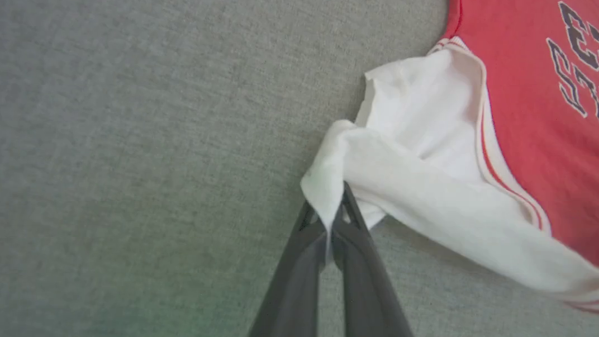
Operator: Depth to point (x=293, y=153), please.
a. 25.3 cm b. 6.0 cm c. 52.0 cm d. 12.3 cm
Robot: d
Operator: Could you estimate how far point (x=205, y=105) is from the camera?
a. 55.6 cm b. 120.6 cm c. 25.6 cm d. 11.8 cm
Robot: d
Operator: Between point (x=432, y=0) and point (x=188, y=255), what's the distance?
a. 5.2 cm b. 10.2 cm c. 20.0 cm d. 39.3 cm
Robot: c
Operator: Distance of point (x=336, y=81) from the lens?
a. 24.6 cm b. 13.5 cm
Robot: b
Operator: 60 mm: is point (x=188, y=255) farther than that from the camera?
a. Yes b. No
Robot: a
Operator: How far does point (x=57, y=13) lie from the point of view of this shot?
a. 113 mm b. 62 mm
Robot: a
